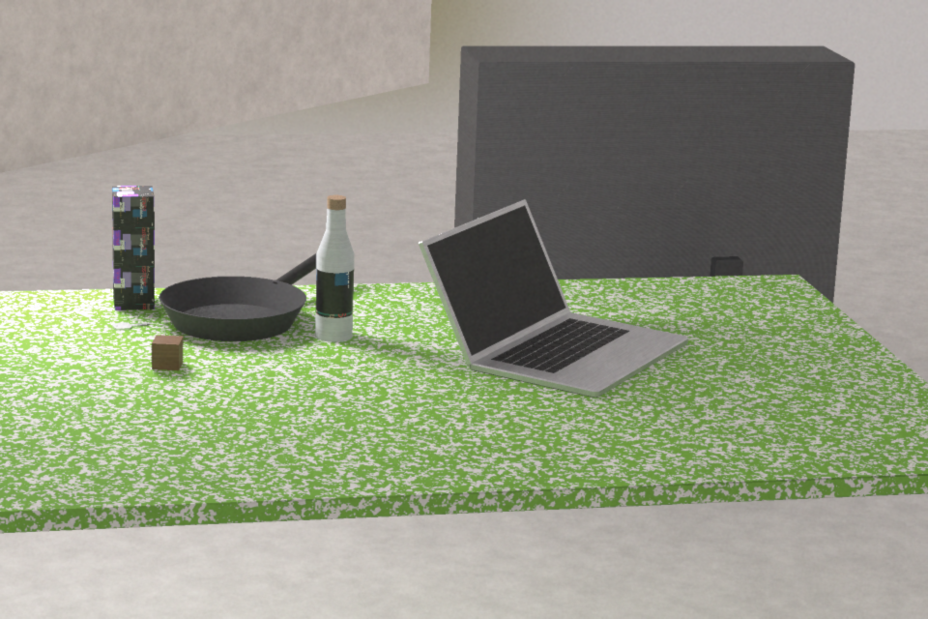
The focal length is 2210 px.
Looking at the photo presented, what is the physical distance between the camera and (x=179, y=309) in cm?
363.5

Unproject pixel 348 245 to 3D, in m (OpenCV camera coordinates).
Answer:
(-0.184, -0.102, 3.508)

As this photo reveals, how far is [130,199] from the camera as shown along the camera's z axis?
3.600 m

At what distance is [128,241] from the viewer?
11.877 ft

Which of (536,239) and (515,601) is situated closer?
(536,239)

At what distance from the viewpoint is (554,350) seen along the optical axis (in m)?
3.495

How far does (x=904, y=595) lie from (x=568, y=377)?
138.9cm

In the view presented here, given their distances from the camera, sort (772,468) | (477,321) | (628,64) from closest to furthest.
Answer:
(772,468) → (477,321) → (628,64)

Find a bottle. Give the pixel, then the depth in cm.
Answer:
[334,277], 350.4 cm

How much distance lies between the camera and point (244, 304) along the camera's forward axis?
369.6 centimetres

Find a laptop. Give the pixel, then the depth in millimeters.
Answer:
(530, 310), 3600 millimeters

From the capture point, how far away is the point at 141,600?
4.302 metres

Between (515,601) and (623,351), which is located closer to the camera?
(623,351)

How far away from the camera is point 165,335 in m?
3.537

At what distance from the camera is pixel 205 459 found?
9.918ft

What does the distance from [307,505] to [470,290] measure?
0.679 meters

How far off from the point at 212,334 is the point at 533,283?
0.534 metres

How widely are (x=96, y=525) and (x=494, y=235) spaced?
98.2 cm

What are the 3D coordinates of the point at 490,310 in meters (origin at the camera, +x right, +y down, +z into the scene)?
(0.042, 0.002, 3.508)
